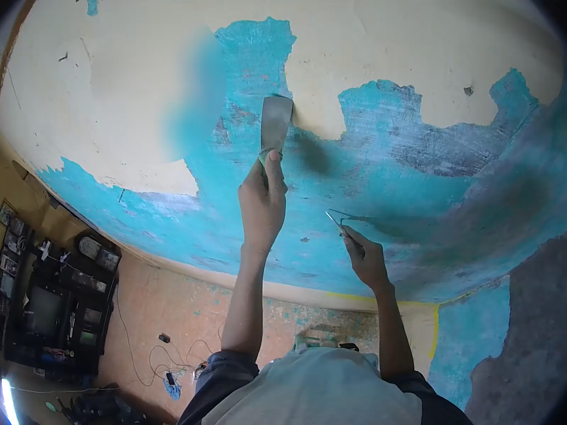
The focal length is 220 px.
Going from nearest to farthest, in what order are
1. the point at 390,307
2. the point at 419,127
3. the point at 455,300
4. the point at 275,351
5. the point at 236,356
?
the point at 419,127
the point at 236,356
the point at 390,307
the point at 455,300
the point at 275,351

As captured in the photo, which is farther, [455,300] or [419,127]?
[455,300]

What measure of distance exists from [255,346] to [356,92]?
44.6cm

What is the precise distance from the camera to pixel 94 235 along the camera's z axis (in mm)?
2088

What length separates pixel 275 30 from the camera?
0.185 metres

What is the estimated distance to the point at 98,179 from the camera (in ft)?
1.975

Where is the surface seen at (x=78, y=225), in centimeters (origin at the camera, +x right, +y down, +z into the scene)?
(-248.1, 13.6, 176.7)

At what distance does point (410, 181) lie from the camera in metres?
0.351

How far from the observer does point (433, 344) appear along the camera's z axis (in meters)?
1.072

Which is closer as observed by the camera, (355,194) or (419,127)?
(419,127)

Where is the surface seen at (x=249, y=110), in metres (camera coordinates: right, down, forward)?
(-0.050, -0.154, 0.300)

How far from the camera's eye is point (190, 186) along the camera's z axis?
534 millimetres

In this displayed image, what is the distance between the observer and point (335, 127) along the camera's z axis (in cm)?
29.8

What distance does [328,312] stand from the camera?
6.306ft

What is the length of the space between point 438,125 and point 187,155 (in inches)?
18.51

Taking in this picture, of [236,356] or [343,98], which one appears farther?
[236,356]

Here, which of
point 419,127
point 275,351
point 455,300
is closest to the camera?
point 419,127

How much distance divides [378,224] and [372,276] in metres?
0.145

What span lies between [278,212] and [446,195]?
343mm

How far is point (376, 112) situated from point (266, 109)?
15.0 cm

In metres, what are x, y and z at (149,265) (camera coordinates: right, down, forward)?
(-1.657, 0.653, 2.287)

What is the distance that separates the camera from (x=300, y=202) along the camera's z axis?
1.631 feet

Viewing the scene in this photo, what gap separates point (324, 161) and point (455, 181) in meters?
0.257
